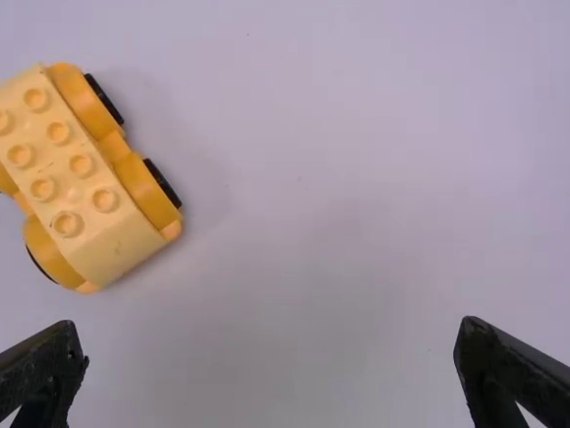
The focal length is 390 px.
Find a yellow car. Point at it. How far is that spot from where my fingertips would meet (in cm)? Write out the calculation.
Where the fingertips would meet: at (269, 341), depth ~ 9.5 cm
Yellow car: at (69, 176), depth ~ 14.3 cm
Ahead = object depth - fingertip depth = 14.3 - 9.5 = 4.8 cm
Right of the fingertips ~ -7.4 cm
Down from the fingertips ~ -4.4 cm
Distance = sqrt(ahead**2 + right**2 + down**2) = sqrt(4.8**2 + (-7.4)**2 + (-4.4)**2) = 9.9 cm
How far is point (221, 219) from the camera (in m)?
0.187
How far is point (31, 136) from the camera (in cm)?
14.4
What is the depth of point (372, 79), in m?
0.206
